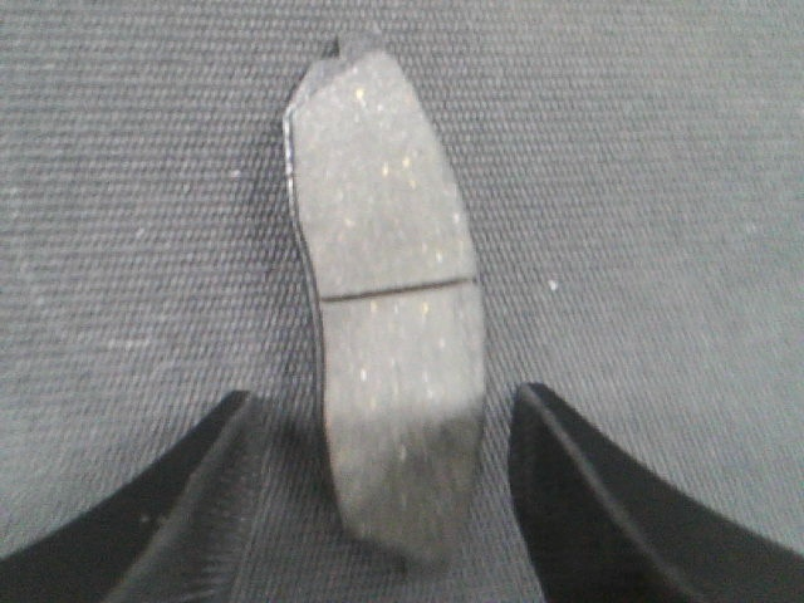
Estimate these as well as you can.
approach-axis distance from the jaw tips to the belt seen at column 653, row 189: 0.06m
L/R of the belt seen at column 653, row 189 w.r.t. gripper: right
